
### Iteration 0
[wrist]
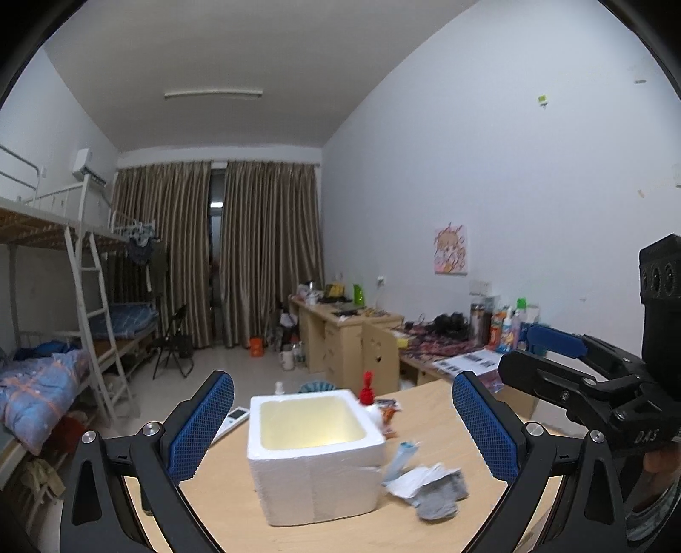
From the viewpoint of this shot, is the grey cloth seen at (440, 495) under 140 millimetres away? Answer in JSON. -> {"estimate": false}
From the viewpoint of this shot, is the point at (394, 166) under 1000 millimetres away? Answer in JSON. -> {"estimate": false}

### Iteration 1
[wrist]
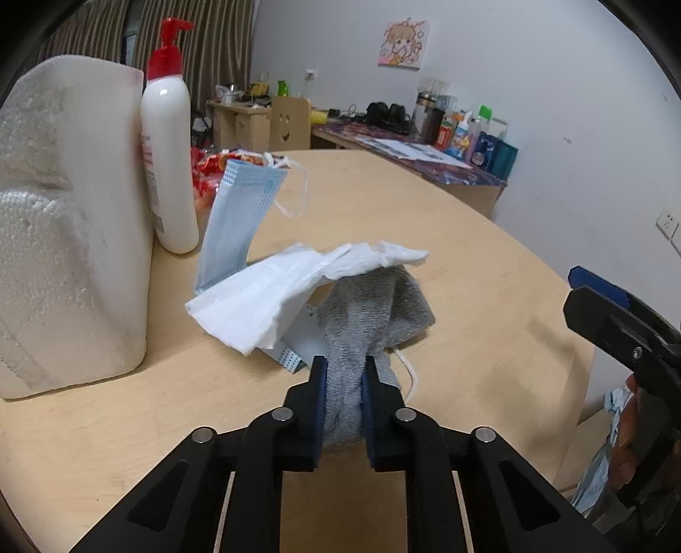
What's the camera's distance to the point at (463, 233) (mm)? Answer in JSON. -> {"estimate_mm": 314}
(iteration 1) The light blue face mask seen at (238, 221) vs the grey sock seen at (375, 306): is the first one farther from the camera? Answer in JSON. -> {"estimate": true}
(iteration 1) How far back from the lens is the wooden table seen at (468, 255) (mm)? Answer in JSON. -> {"estimate_mm": 273}

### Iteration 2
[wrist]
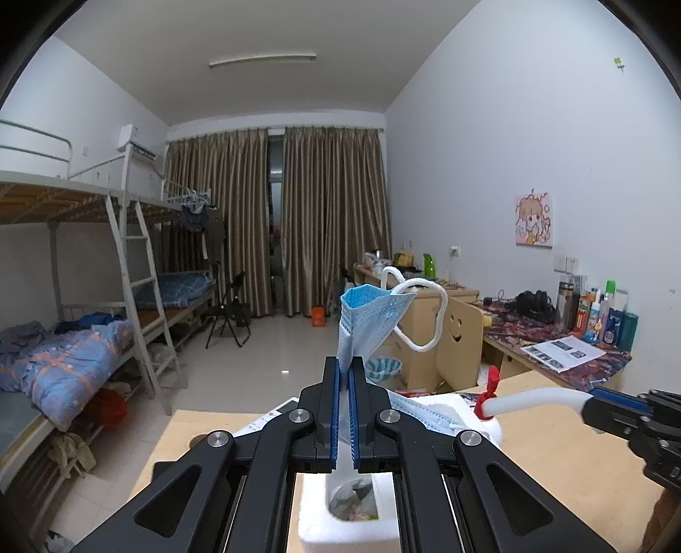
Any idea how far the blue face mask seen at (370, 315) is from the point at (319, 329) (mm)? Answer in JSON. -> {"estimate_mm": 3101}
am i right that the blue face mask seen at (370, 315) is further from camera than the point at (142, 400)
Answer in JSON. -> {"estimate": false}
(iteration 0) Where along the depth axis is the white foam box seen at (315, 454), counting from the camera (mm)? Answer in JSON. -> {"estimate_mm": 277}
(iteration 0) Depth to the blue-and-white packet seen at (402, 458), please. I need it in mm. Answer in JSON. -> {"estimate_mm": 388}
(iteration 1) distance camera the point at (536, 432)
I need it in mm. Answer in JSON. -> {"estimate_mm": 125}
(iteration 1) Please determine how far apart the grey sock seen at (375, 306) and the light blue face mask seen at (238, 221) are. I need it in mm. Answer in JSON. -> {"estimate_mm": 99}
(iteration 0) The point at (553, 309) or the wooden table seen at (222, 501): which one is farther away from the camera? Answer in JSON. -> {"estimate": "point at (553, 309)"}
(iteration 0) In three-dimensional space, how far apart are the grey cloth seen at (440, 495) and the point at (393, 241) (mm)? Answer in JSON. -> {"estimate_mm": 2074}
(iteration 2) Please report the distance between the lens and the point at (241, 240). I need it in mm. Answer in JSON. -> {"estimate_mm": 3376}
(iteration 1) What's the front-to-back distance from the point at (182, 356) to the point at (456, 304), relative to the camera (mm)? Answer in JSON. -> {"estimate_mm": 75}
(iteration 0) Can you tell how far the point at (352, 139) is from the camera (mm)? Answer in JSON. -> {"estimate_mm": 2806}
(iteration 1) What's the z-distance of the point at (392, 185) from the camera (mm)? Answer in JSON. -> {"estimate_mm": 393}
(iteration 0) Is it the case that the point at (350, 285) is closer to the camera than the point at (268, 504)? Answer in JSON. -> {"estimate": false}
